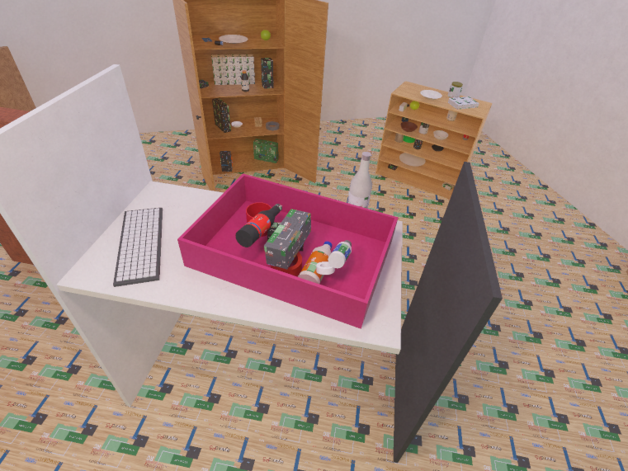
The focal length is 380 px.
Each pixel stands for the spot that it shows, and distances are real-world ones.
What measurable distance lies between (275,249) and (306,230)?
0.540 ft

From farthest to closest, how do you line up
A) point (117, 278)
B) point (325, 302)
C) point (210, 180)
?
point (210, 180) > point (117, 278) > point (325, 302)

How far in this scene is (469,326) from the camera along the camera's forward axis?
950 mm

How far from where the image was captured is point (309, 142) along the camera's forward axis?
9.453 ft

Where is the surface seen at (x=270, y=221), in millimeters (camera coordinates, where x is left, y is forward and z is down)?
(143, 1225, -46)

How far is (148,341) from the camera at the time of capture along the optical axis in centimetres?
176.7

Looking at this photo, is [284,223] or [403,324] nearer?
[284,223]

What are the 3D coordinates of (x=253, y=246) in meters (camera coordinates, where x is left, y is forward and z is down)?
(0.210, 1.307, 0.037)

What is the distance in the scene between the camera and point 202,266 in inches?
46.77

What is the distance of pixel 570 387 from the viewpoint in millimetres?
1879

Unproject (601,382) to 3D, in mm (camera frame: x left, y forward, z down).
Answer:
(-1479, 1908, 757)

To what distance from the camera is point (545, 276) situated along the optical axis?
244.3 cm

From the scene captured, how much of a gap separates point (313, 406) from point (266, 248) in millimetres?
1002

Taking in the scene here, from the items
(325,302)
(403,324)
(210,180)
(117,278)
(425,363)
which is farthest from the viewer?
(210,180)

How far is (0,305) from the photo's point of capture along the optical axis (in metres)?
2.054

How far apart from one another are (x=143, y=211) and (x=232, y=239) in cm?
36.2

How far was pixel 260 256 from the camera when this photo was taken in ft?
4.169

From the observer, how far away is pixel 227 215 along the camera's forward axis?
4.533ft

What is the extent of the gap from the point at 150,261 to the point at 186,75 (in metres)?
1.725

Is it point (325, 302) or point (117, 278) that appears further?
point (117, 278)

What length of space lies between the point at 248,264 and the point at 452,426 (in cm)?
129.9

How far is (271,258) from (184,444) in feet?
3.399
